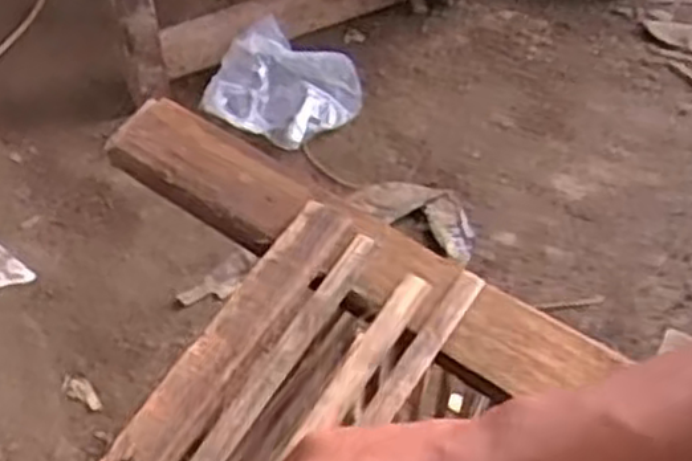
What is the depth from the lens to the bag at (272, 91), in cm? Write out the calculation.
Edges: (226, 51), (355, 118)
Physical size parallel to the image plane: about 18.6 cm
Size in pixels = sqrt((355 - 226)^2 + (118 - 51)^2) = 145 px
Focal length: about 950 px
Distance from the camera = focal length * physical size / size in pixels = 950 * 18.6 / 145 = 121.9 cm
